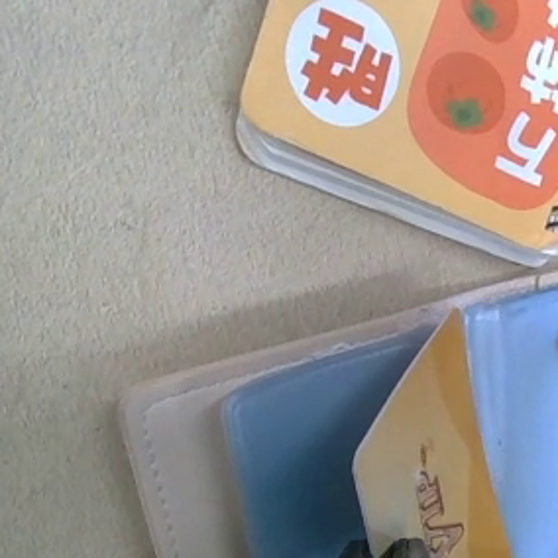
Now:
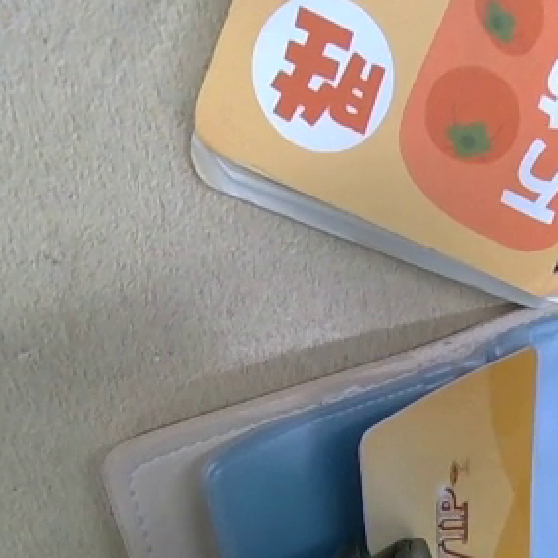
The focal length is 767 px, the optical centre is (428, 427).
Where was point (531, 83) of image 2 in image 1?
[512, 65]
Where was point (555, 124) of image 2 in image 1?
[535, 100]
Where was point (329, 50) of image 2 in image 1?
[346, 42]
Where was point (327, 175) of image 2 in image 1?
[349, 146]
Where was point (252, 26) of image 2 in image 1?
[283, 25]
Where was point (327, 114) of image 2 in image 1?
[347, 95]
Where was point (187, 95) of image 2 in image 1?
[232, 87]
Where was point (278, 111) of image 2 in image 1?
[307, 92]
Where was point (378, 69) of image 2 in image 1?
[386, 56]
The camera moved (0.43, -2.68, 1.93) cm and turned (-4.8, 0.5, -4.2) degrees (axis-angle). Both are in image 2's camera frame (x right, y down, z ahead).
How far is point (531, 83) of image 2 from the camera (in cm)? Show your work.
Match in image 1: (512, 65)
Lens distortion: small
Corrected for the turn = (512, 65) rotated by (4.8, -0.5, 4.2) degrees = (539, -9)
Parallax in y = -9 - 83 = -92 px
Pixels from centre = -9 - 427 = -436 px
Depth = (focal length × move down - pixels from centre × move ahead) / parallax = (767 × (-2.68) - (-436) × 1.93) / (-92) = (-2055.56 - (-841.48)) / (-92) = -1214.08 / (-92) = 13.2 cm
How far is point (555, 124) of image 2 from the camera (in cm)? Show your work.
Match in image 1: (535, 100)
Lens distortion: small
Corrected for the turn = (535, 100) rotated by (4.8, -0.5, 4.2) degrees = (559, 31)
Parallax in y = 31 - 124 = -93 px
Pixels from centre = 31 - 427 = -396 px
Depth = (focal length × move down - pixels from centre × move ahead) / parallax = (767 × (-2.68) - (-396) × 1.93) / (-93) = (-2055.56 - (-764.28)) / (-93) = -1291.28 / (-93) = 13.9 cm
